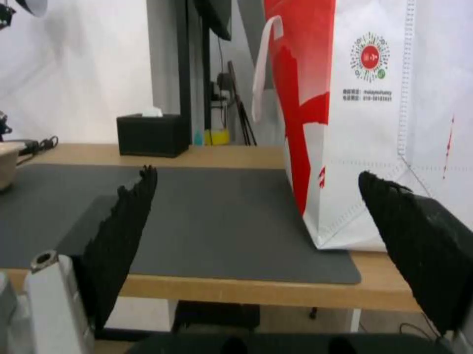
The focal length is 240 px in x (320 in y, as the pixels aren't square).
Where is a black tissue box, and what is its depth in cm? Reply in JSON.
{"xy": [163, 136], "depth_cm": 72.4}
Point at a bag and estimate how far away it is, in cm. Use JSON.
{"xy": [373, 74], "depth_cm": 28.0}
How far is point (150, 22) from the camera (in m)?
0.845
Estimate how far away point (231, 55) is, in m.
2.615
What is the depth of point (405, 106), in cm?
28.0
